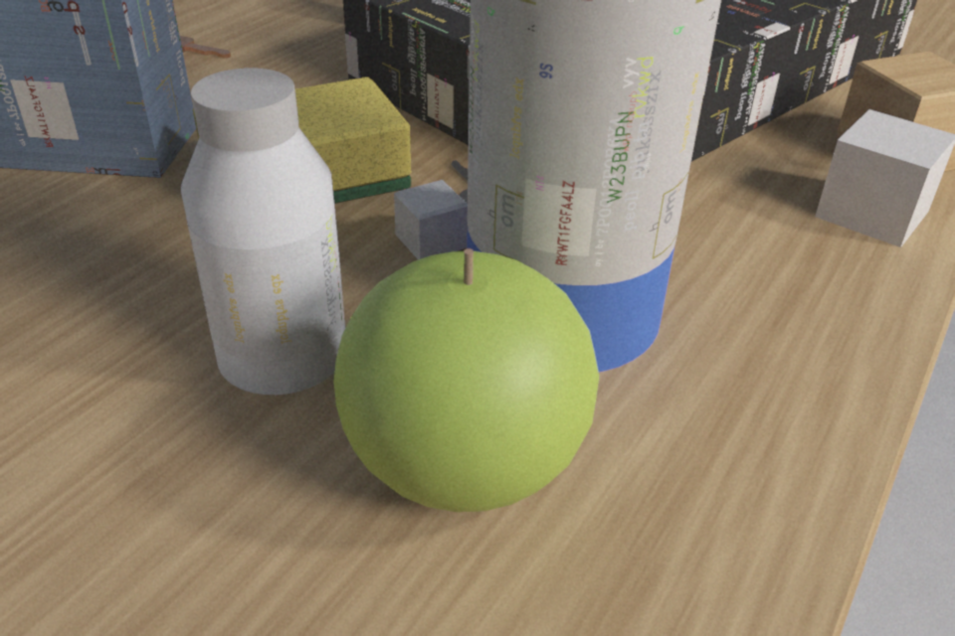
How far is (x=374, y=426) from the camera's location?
0.242 metres

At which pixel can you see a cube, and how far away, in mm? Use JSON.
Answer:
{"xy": [884, 176], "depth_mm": 385}

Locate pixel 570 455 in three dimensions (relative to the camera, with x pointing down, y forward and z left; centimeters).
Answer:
(3.9, 25.6, -2.6)

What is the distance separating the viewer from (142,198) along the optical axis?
16.35 inches

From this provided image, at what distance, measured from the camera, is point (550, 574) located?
0.850ft

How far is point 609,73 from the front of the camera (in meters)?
0.255

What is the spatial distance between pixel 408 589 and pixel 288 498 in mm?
50

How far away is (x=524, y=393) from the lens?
0.769 ft

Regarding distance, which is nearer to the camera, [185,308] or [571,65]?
[571,65]

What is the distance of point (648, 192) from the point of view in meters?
0.285

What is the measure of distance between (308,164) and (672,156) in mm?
113

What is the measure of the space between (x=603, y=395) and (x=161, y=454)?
0.490ft

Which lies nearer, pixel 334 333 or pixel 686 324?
pixel 334 333

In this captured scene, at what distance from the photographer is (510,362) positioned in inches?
9.22

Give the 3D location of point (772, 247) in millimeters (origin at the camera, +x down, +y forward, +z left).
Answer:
(-30, 393, -128)

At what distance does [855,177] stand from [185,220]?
0.294 m

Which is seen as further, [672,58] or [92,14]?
[92,14]

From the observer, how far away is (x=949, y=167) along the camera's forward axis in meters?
0.447
